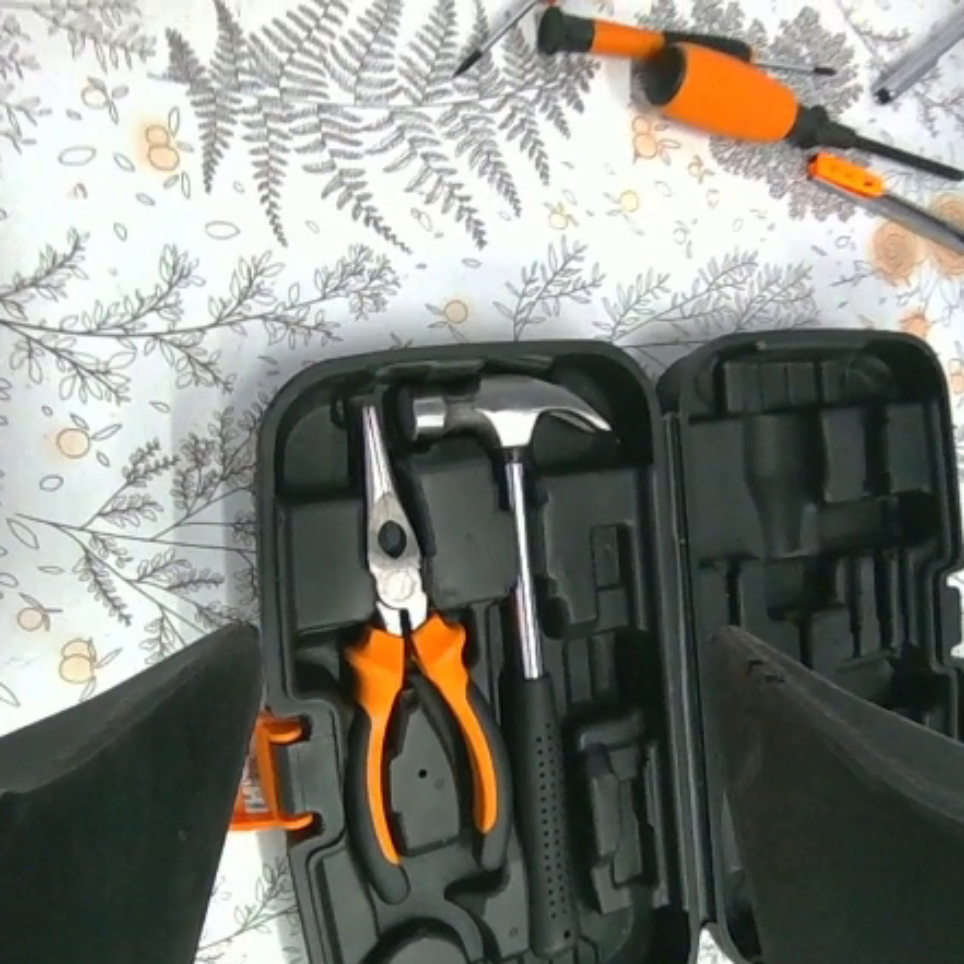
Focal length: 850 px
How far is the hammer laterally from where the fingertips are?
right 0.5cm
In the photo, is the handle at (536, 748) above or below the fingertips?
below
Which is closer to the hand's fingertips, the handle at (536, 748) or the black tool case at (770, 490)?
the handle
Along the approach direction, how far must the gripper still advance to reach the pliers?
6.4cm
